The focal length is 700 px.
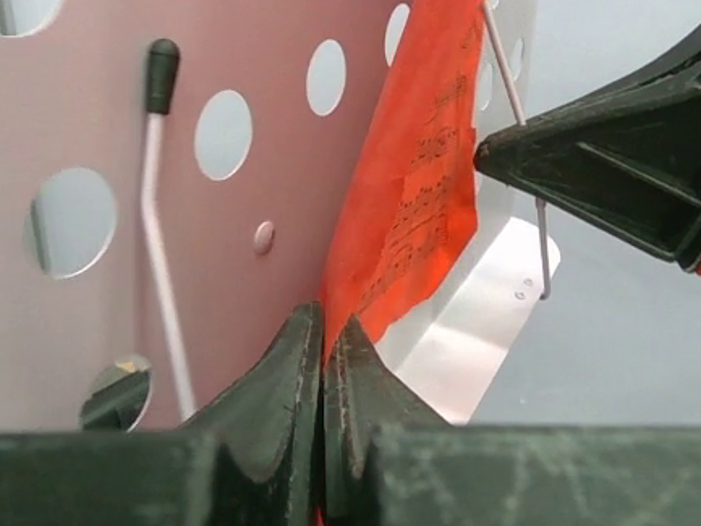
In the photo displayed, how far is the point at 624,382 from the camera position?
0.67m

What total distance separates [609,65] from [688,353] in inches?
10.55

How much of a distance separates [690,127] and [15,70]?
0.710 ft

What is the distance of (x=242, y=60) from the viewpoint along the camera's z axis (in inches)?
6.15

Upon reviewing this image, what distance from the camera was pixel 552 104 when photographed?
593mm

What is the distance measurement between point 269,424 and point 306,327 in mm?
43

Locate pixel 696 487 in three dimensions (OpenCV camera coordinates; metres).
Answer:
(0.016, 0.010, 0.033)

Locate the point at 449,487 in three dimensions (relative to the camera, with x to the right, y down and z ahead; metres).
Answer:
(0.005, 0.010, 0.033)

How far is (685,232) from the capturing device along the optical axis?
25.1 centimetres

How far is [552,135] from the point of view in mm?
252

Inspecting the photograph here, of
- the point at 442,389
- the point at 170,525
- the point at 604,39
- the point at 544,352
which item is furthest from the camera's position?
the point at 544,352

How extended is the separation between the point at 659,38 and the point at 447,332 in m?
0.37

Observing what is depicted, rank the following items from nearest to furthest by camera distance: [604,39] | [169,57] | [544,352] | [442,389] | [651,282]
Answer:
[169,57], [442,389], [604,39], [651,282], [544,352]

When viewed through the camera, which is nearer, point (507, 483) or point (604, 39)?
point (507, 483)

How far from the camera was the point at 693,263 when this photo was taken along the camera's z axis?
24.9 centimetres

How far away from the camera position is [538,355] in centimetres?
69.2

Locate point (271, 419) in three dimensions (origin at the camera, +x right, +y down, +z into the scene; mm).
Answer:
(-10, 19, 85)

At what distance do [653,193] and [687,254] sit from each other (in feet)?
0.08

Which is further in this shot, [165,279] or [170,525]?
[165,279]

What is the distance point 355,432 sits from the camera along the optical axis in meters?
0.08

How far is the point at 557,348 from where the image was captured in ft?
2.23

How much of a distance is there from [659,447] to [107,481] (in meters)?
0.03

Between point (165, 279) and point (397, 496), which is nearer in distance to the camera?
point (397, 496)
